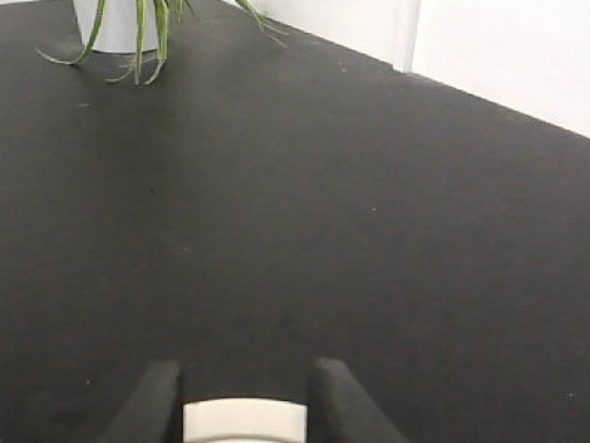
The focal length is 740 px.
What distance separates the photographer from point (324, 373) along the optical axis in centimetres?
11.3

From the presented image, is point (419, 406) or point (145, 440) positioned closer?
point (145, 440)

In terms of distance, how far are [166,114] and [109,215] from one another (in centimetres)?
28.2

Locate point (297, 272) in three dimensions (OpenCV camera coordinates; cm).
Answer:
(0.2, 4.3, 61.9)

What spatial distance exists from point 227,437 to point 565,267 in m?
0.566

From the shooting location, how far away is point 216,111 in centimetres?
96.0

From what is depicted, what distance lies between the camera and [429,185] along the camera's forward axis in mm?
779

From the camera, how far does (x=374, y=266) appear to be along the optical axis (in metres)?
0.634

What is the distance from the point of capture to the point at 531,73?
0.965 m

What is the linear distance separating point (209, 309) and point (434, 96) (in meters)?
0.585

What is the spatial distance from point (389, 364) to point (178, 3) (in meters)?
0.916

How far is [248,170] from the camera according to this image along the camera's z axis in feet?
2.619

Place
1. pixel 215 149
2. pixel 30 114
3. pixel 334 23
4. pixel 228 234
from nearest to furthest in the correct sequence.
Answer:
pixel 228 234 < pixel 215 149 < pixel 30 114 < pixel 334 23

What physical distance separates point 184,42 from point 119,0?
0.142 m

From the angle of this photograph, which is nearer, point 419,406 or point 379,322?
point 419,406

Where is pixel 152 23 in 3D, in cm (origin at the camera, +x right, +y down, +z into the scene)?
(-22.7, -31.7, 117.0)

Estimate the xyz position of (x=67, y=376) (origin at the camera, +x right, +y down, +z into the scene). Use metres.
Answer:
(-0.154, 0.106, 0.491)

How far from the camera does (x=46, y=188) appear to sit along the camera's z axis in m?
0.744

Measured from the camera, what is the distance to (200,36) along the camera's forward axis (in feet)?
4.212

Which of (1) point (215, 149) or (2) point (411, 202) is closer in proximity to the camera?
(2) point (411, 202)

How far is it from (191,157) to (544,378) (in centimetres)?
45.8

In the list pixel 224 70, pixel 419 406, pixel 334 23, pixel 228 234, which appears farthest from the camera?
pixel 334 23

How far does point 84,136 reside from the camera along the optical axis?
2.856 feet
